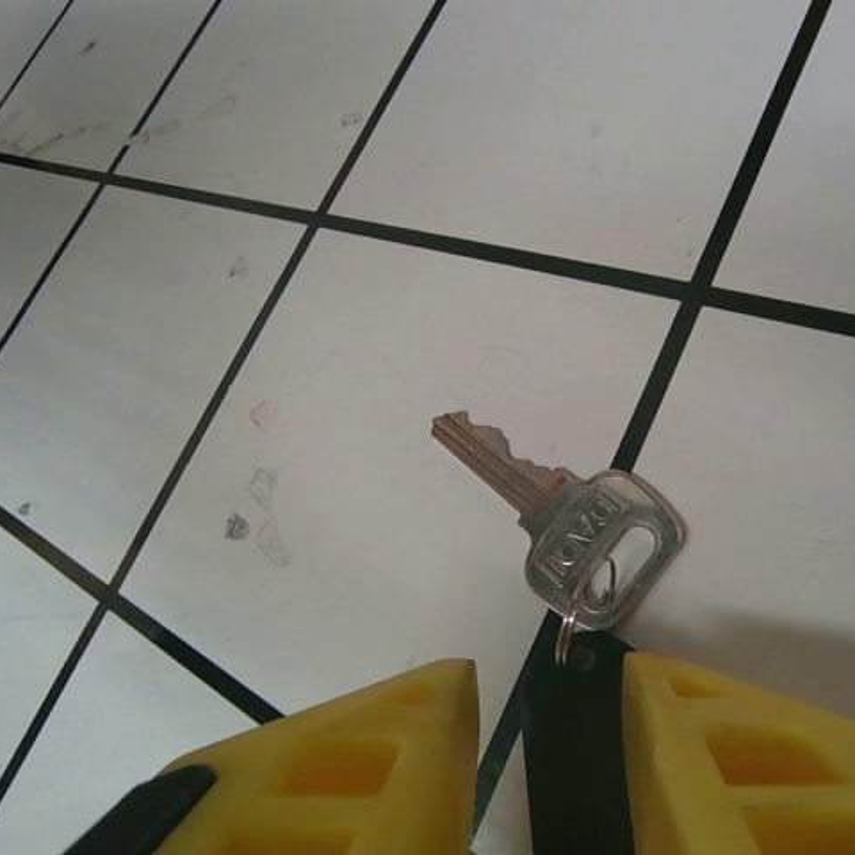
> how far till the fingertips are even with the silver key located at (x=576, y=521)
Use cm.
2.9 cm
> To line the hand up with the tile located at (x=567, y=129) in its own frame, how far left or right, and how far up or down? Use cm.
0.5 cm to the right and 6.4 cm up
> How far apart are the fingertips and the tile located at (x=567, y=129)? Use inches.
4.6 in
